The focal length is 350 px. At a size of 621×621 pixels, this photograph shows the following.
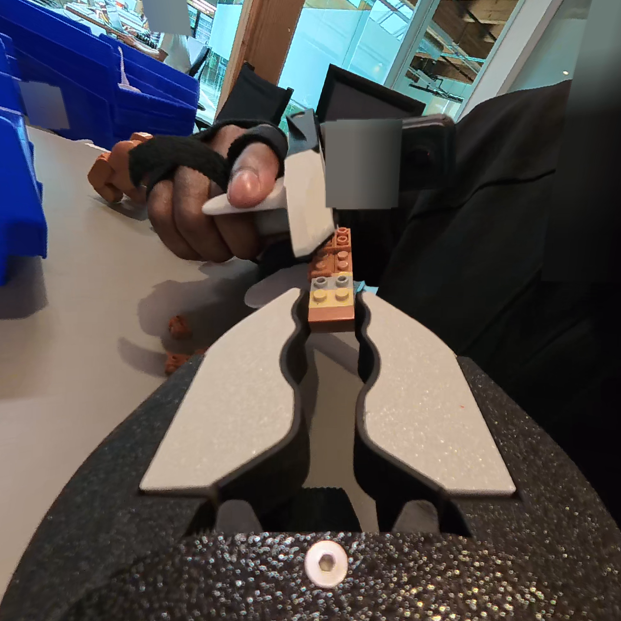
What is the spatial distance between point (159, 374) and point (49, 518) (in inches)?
6.53

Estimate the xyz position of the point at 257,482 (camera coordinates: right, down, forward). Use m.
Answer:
(-0.010, 0.033, 0.066)

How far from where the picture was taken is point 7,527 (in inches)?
5.18

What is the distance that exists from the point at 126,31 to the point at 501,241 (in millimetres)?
5073

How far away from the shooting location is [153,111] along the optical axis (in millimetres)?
686

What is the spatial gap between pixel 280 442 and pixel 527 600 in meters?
0.045

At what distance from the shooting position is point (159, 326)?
0.830ft

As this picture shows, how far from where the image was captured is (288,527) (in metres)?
0.169

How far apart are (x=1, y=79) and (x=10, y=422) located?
11.90 inches

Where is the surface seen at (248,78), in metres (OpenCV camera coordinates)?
(-0.172, -0.664, 1.052)

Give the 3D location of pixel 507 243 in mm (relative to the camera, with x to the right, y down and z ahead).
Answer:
(153, -51, 262)

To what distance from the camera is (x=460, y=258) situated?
294 millimetres

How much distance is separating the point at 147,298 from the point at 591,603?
28.4 cm

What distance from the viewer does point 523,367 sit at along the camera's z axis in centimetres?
22.4

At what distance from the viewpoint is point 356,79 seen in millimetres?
813

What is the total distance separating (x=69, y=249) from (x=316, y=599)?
0.315m

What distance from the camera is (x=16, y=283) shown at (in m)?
0.233

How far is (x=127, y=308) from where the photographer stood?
255mm
